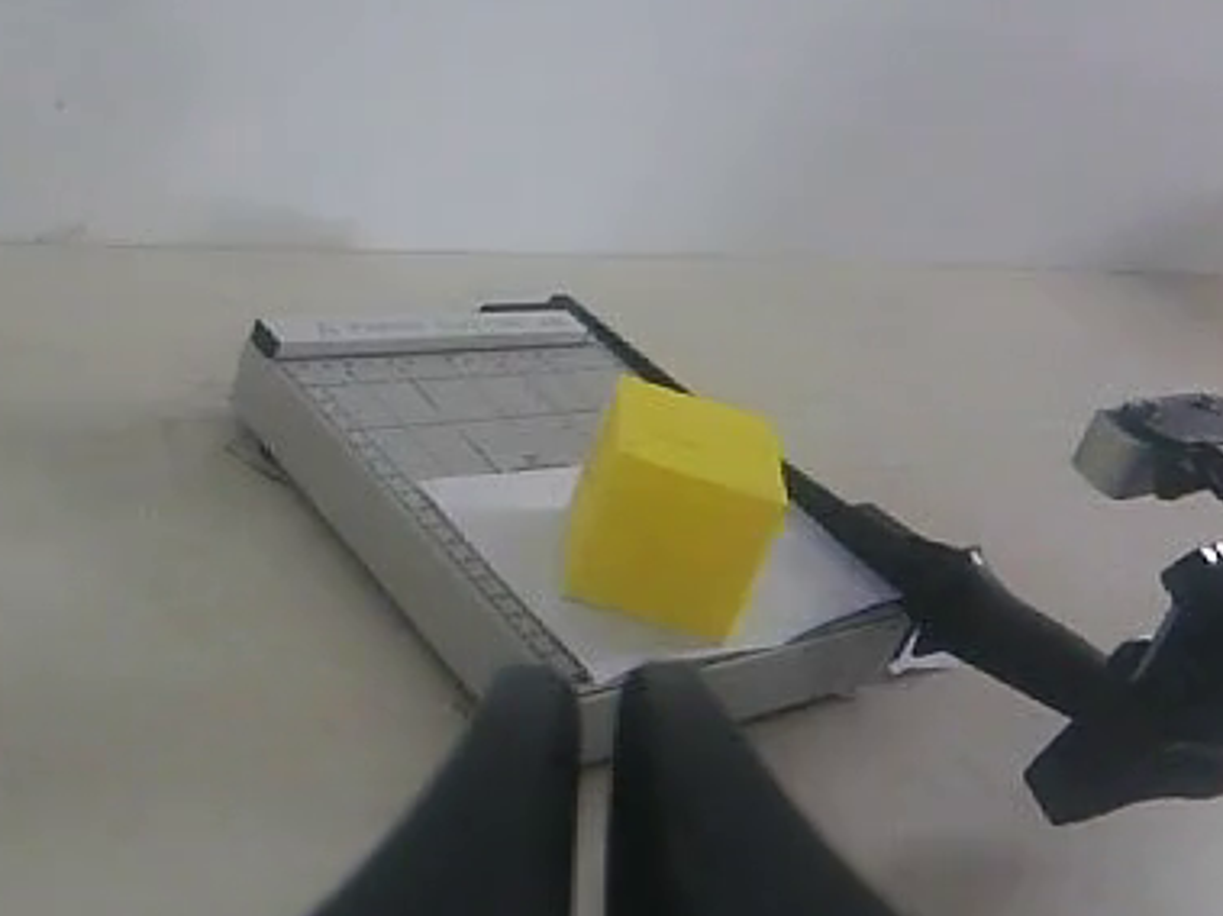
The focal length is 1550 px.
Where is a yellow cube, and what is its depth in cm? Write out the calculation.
Pixel: (676, 517)
Edges: (644, 616), (712, 401)
Apparent size = √((712 - 644)² + (616 - 401)²) = 225 px
Actual size ≈ 8.0 cm
Distance from the camera = focal length · actual size / apparent size = 1550 · 8.0 / 225 = 55.1 cm
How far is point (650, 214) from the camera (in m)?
0.922
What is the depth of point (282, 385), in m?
0.594
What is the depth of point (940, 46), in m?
0.983
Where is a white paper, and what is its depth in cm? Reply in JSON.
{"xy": [811, 585], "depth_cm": 58.6}
